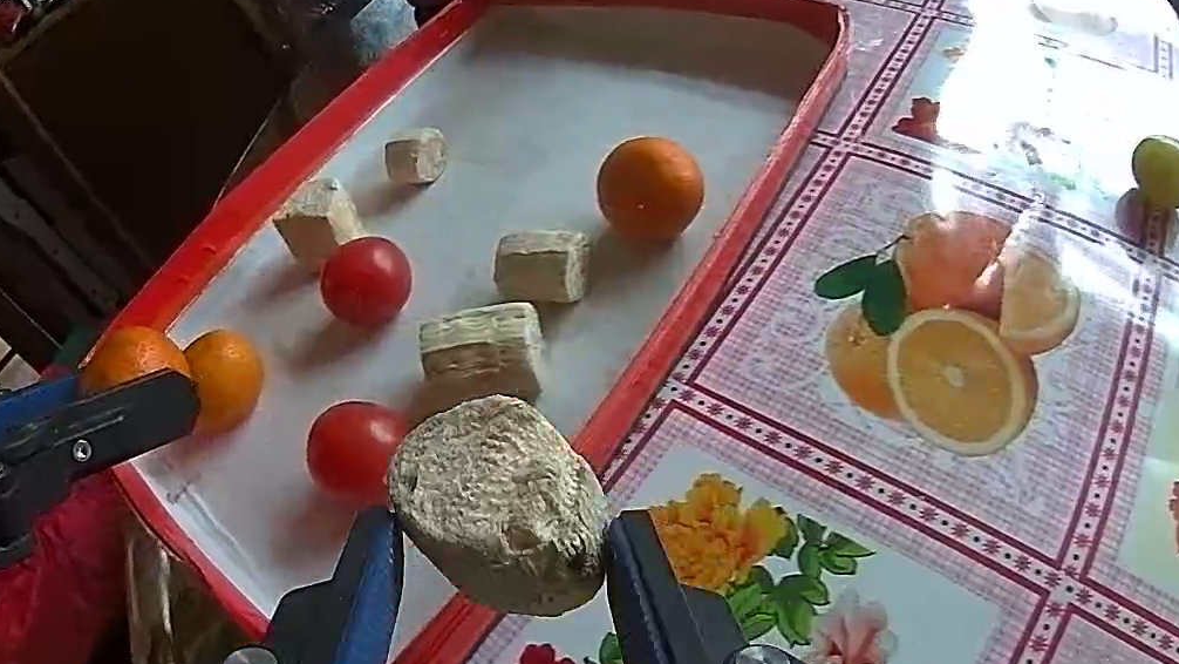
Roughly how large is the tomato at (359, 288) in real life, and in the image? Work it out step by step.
Actual size ≈ 3.2 cm
Edge pixels: (334, 314), (400, 249)
Size in pixels = √((400 − 334)² + (314 − 249)²) = 93 px
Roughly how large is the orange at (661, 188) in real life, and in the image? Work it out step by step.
Actual size ≈ 3.5 cm
Edge pixels: (597, 188), (704, 188)
Size in pixels = 704 − 597 = 107 px
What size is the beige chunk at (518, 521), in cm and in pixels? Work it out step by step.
Actual size ≈ 4.1 cm
Edge pixels: (424, 422), (591, 598)
Size in pixels = √((591 − 424)² + (598 − 422)²) = 243 px
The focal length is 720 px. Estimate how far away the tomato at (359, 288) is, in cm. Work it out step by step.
Distance = focal length × actual size ÷ size in pixels = 720 × 3.2 ÷ 93 = 24.8 cm
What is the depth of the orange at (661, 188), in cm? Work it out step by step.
Distance = focal length × actual size ÷ size in pixels = 720 × 3.5 ÷ 107 = 23.6 cm
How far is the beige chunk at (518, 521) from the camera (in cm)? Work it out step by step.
Distance = focal length × actual size ÷ size in pixels = 720 × 4.1 ÷ 243 = 12.1 cm
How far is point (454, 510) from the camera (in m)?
0.111
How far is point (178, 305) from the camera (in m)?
0.289
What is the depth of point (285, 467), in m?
0.229
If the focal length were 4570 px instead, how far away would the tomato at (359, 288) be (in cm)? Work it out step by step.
Distance = focal length × actual size ÷ size in pixels = 4570 × 3.2 ÷ 93 = 157.2 cm
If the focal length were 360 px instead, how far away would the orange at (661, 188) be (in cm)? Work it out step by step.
Distance = focal length × actual size ÷ size in pixels = 360 × 3.5 ÷ 107 = 11.8 cm
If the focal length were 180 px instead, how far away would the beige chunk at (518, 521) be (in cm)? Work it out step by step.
Distance = focal length × actual size ÷ size in pixels = 180 × 4.1 ÷ 243 = 3.0 cm
